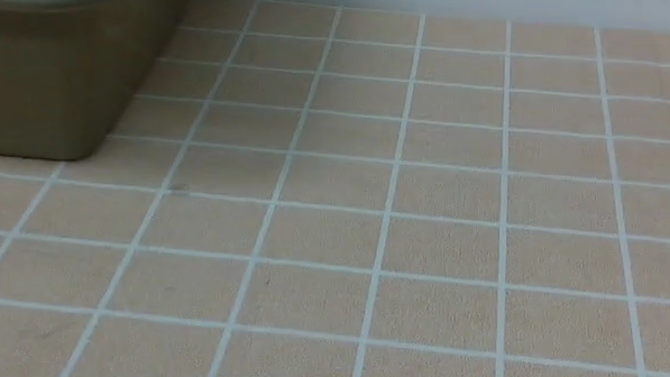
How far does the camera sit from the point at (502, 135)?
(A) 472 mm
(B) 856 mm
(A)

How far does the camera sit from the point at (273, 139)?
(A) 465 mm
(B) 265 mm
(A)

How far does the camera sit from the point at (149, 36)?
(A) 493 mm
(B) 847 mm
(A)

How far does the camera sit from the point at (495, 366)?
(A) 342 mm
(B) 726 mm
(A)

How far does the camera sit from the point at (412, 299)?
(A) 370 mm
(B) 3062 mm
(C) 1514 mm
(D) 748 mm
(A)

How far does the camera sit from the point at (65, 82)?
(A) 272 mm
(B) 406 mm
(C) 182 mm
(B)

